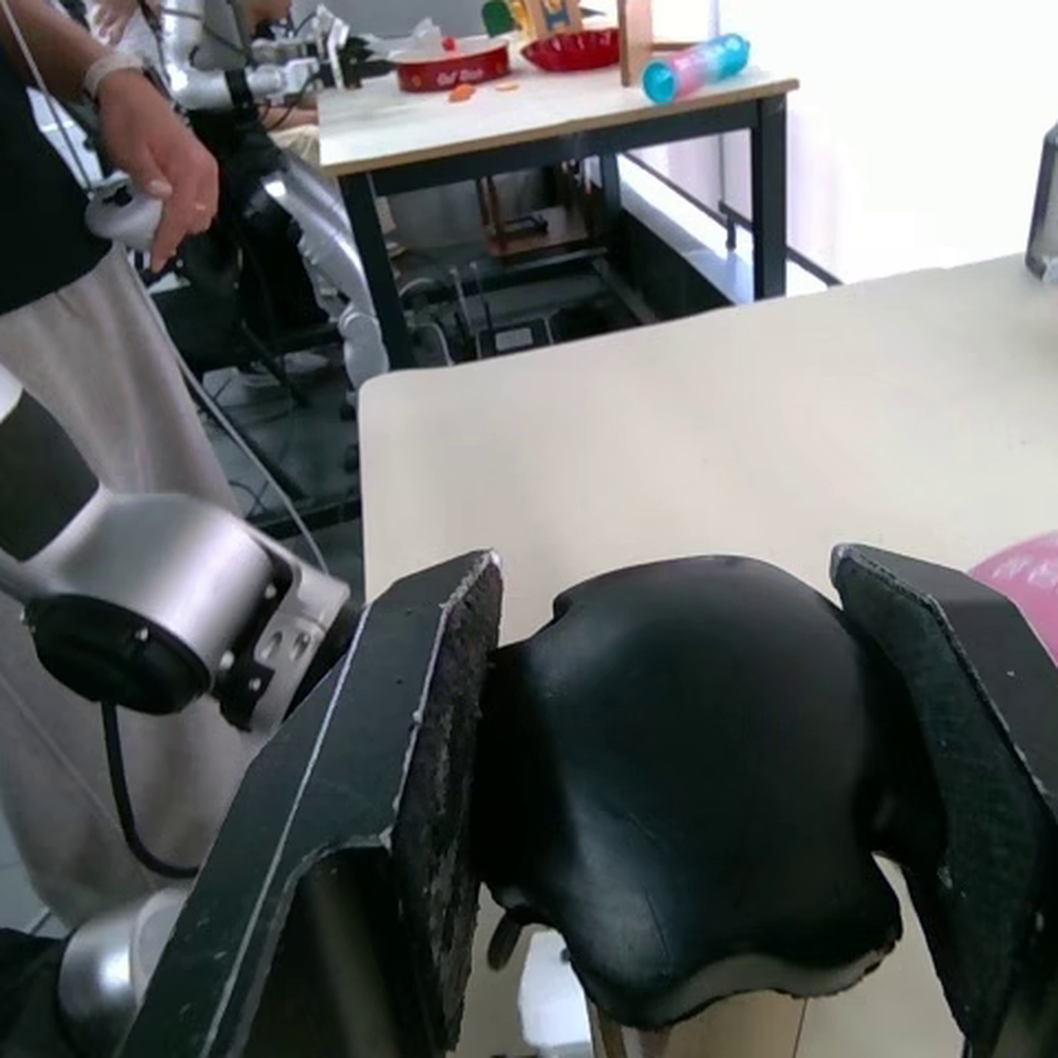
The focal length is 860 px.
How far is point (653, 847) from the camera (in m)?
0.068
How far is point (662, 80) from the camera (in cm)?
149.6
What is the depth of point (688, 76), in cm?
151.0
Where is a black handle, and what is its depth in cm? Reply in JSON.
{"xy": [684, 774], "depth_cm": 7.0}
